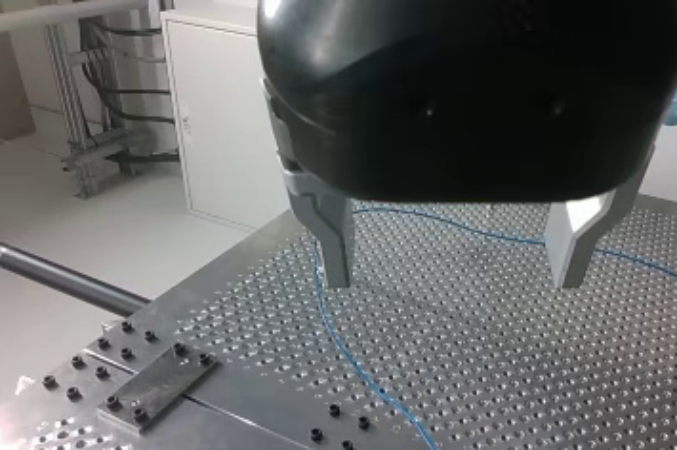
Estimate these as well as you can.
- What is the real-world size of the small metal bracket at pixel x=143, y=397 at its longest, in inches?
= 3.9
